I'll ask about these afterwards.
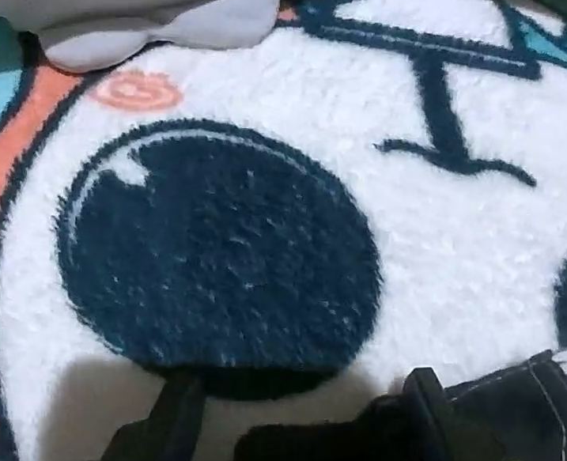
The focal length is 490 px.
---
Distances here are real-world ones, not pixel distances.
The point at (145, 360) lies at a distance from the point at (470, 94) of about 149 millimetres.
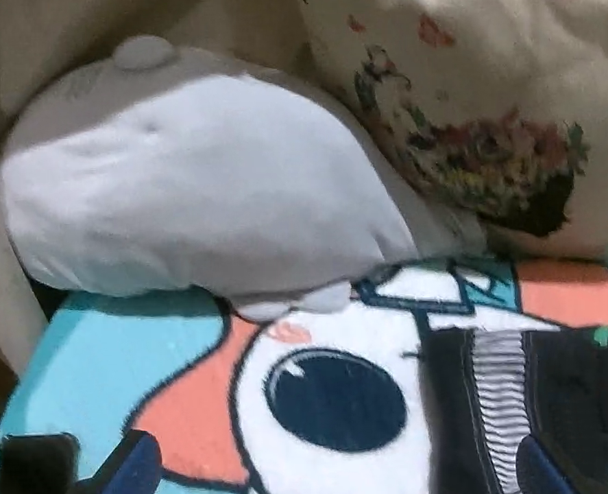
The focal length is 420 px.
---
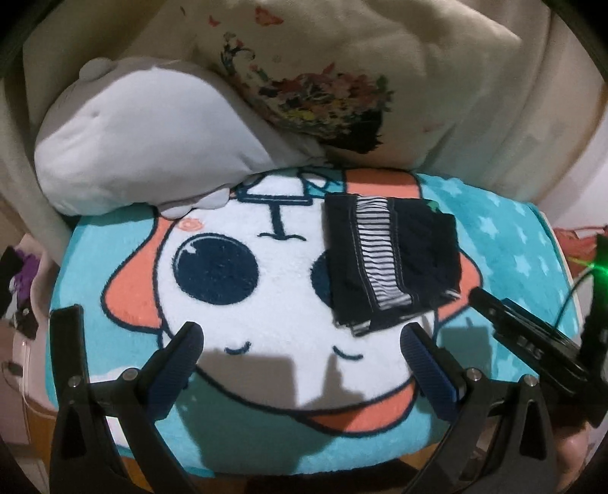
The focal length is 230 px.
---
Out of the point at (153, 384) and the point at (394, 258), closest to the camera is the point at (153, 384).
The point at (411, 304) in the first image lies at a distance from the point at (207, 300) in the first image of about 59 millimetres.
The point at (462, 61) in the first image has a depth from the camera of 182 millimetres.
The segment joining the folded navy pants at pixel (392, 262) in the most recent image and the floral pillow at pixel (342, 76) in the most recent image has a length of 203 millimetres.
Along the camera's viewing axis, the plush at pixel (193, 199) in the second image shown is 303 millimetres out.
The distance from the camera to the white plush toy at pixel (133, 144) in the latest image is 186 millimetres.
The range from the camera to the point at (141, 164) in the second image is 300 millimetres.
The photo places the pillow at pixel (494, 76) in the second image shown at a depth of 258 millimetres.
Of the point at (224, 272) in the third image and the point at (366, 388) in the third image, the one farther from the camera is the point at (224, 272) in the third image.
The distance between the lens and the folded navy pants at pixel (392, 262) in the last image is 237 millimetres.
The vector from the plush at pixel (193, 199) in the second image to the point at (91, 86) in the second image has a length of 147 millimetres.
